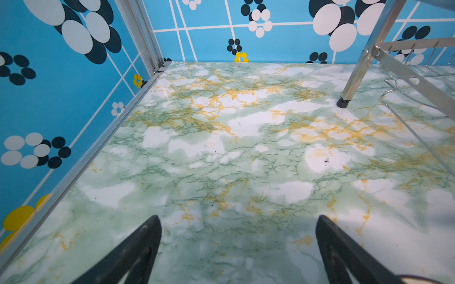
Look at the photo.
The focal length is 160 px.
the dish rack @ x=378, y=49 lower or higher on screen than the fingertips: Higher.
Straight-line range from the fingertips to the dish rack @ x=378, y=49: 10.1 in.
